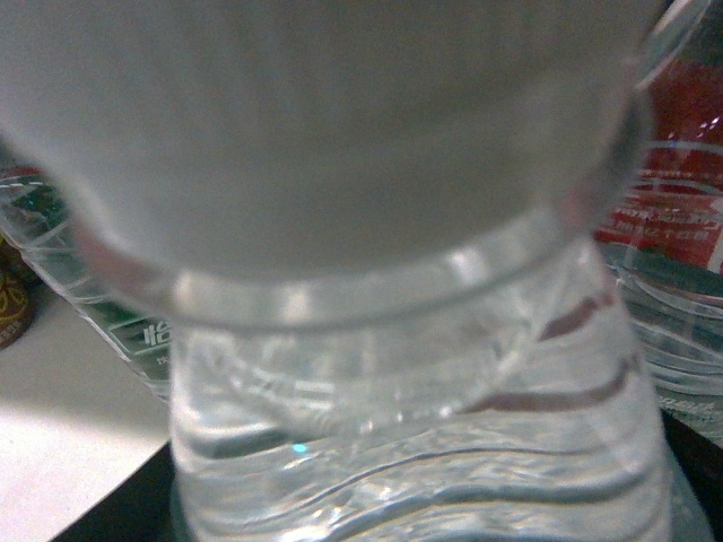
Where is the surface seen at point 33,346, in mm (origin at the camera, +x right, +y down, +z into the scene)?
(-244, 47, 325)

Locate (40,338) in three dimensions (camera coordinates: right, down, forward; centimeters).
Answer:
(-24.3, 4.2, 32.9)

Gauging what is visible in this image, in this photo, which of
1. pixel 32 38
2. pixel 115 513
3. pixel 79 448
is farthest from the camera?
pixel 79 448

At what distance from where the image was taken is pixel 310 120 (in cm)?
19.8

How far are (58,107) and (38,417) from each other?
7.73 inches

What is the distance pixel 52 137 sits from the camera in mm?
177

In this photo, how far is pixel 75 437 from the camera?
0.861 feet

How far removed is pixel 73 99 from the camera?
19.3 cm

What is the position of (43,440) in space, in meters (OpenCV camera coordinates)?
(-0.193, 0.095, 0.265)

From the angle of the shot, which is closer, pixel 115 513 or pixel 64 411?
pixel 115 513

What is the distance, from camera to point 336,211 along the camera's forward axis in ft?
0.651

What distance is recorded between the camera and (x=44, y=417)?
0.277m

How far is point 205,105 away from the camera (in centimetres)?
20.1

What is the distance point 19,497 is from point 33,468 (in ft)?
0.051

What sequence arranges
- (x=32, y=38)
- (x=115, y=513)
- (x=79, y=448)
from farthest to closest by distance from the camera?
(x=79, y=448) > (x=32, y=38) > (x=115, y=513)

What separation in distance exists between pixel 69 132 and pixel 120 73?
0.035 metres

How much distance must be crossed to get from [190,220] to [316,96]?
0.261 ft

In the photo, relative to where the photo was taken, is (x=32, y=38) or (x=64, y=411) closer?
(x=32, y=38)

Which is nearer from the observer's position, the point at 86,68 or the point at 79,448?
the point at 86,68

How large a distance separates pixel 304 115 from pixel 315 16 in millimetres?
39

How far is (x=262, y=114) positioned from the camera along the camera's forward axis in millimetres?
200

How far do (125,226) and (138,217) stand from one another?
0.013 meters

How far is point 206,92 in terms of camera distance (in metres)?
0.201
